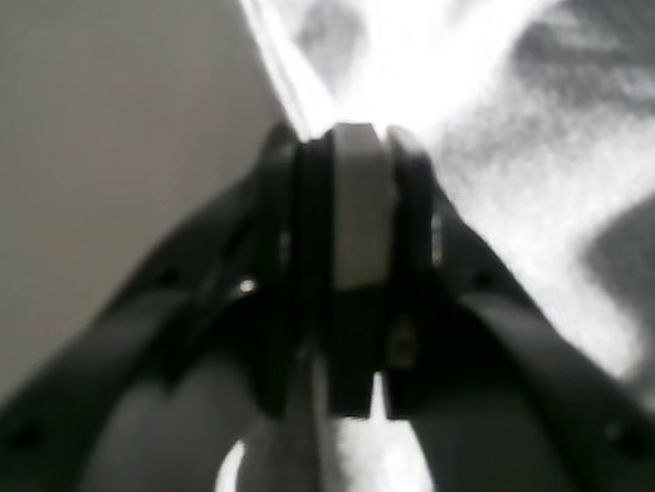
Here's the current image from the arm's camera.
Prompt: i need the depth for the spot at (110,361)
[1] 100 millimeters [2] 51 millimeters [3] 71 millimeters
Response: 3

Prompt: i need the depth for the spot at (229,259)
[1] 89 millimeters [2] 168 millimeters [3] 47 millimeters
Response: 1

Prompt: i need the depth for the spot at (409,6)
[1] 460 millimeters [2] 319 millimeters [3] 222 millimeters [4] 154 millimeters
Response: 4

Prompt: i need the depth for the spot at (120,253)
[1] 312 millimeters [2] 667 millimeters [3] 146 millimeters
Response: 3

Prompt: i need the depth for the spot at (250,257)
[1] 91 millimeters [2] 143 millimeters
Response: 1

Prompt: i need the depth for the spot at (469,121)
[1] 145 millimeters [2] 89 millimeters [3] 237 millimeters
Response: 1

